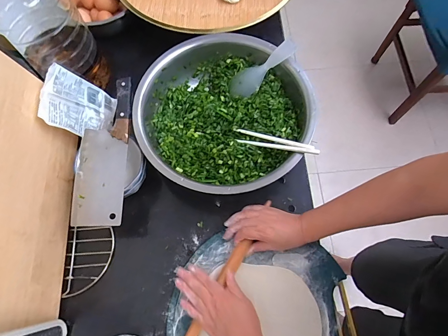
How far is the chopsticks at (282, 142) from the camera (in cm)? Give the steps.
Opposite edges: (236, 139), (318, 154)
Actual size across the line of sight ≈ 15.3 cm
Size in the image = sqrt((318 - 236)^2 + (154 - 139)^2) = 83 px
Focal length ≈ 290 px
Distance = focal length * actual size / size in the image = 290 * 15.3 / 83 = 53.5 cm
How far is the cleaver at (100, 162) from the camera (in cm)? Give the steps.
Opposite edges: (117, 80), (103, 226)
Actual size across the line of sight ≈ 27.3 cm
Size in the image = sqrt((117 - 103)^2 + (226 - 80)^2) = 147 px
Distance = focal length * actual size / size in the image = 290 * 27.3 / 147 = 53.9 cm
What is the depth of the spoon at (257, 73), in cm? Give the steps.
Opposite edges: (230, 94), (294, 43)
Actual size across the line of sight ≈ 17.2 cm
Size in the image = sqrt((294 - 230)^2 + (94 - 43)^2) = 82 px
Distance = focal length * actual size / size in the image = 290 * 17.2 / 82 = 60.8 cm
